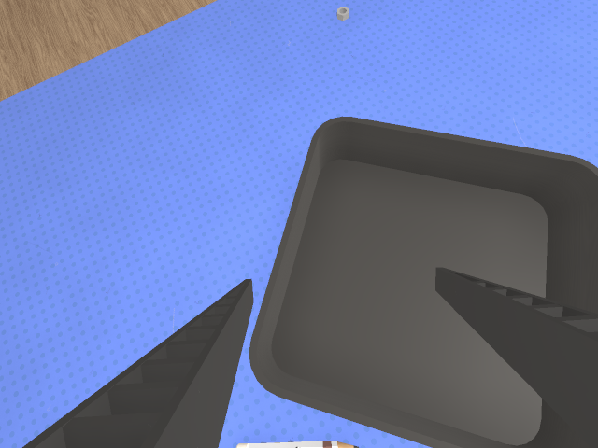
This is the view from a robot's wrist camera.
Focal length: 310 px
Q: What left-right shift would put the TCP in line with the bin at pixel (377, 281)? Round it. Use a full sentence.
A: I need to move sideways to line up with the bin, and the move is 5 cm right.
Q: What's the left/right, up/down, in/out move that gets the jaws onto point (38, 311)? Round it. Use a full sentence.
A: The end effector reaches point (38, 311) with its fingertips after moving 25 cm left, 7 cm down and 13 cm forward.
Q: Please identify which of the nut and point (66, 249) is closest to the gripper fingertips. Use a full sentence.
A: Between the nut and point (66, 249), my fingertips are closest to point (66, 249).
